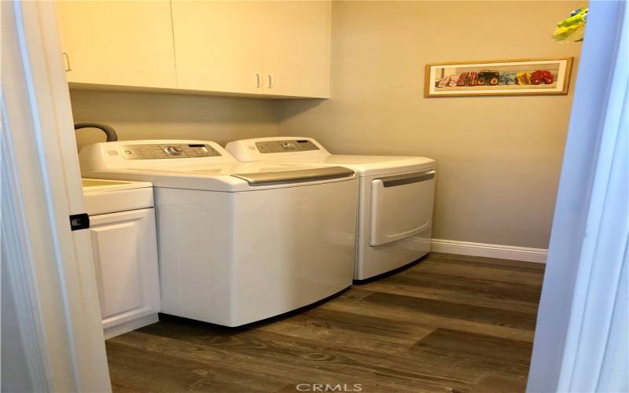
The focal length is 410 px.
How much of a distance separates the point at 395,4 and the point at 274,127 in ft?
4.45

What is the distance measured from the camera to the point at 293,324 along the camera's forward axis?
199cm

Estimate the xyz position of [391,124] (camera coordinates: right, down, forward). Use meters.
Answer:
(0.59, -0.55, 3.16)

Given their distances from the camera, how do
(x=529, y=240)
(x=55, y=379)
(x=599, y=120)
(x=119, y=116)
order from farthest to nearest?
(x=529, y=240) → (x=119, y=116) → (x=55, y=379) → (x=599, y=120)

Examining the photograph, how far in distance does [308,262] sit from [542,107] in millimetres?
1882

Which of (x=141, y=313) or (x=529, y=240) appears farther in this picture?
(x=529, y=240)

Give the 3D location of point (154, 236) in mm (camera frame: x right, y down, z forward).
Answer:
(-751, 190, 1943)

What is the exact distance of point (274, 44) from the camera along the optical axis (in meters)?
2.74

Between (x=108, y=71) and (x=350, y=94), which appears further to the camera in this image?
(x=350, y=94)

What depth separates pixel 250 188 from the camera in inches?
69.7

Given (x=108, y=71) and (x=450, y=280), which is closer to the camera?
(x=108, y=71)

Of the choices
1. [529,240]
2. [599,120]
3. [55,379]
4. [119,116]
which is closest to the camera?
[599,120]

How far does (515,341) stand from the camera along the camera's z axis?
1.82 m

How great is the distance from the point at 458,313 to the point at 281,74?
187cm

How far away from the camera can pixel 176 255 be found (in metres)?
1.93

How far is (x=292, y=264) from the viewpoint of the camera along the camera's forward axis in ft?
6.56

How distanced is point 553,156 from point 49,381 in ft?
9.51

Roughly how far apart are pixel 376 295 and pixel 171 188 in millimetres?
1259

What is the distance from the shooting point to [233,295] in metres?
1.83

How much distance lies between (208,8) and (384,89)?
143cm

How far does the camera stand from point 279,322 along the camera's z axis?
2.01m

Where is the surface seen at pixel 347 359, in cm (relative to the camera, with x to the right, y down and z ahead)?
(14, 66, 168)

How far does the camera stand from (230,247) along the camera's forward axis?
1.79 metres
